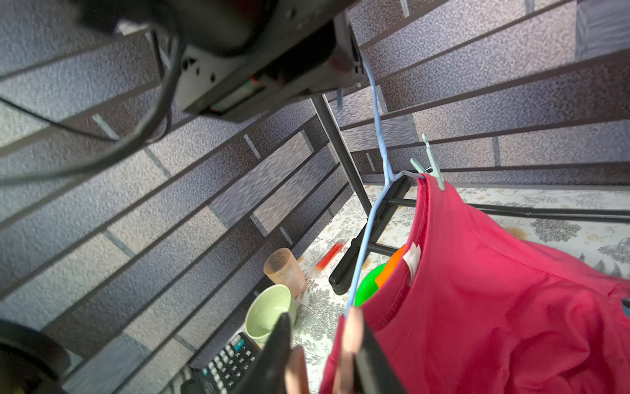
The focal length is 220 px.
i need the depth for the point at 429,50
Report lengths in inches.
18.7 inches from the camera.
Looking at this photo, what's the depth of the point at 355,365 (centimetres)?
Approximately 6.5 centimetres.
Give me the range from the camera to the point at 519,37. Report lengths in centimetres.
38.1 centimetres or so.
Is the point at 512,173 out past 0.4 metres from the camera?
yes
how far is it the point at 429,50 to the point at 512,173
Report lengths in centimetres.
About 32.4 centimetres apart.
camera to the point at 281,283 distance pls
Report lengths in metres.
Roughly 0.525 metres.
